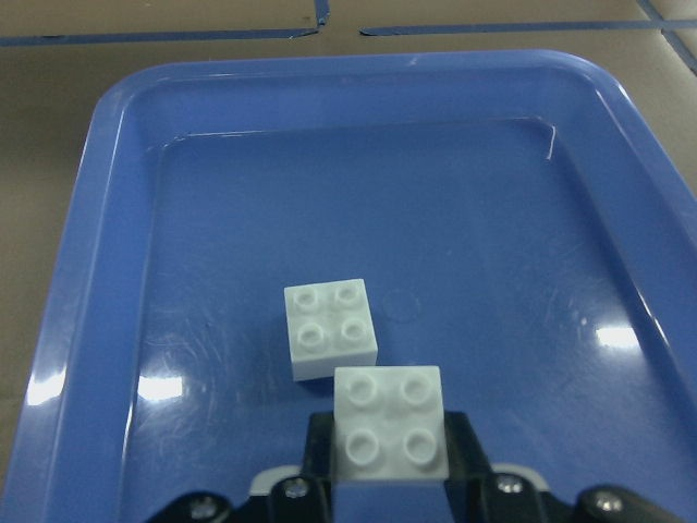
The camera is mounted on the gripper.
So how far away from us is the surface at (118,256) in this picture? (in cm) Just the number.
21.0
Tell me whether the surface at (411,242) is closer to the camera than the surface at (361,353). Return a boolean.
false
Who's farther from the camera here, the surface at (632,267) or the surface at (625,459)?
surface at (632,267)
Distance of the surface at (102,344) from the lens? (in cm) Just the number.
18.8
